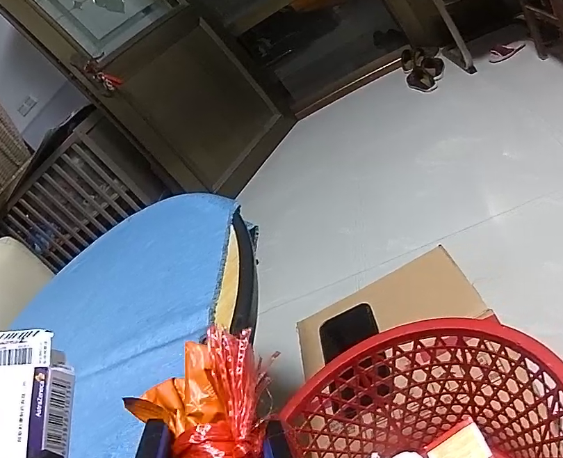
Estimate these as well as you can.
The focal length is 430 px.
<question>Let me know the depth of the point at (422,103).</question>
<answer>190 centimetres</answer>
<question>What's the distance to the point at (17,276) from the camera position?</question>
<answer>105 centimetres</answer>
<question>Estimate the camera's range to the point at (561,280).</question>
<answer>86 centimetres</answer>
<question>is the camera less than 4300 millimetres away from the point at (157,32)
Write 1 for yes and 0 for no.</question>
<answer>1</answer>
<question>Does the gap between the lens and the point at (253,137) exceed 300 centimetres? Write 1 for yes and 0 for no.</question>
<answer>0</answer>
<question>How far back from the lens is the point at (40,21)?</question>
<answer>162 centimetres</answer>
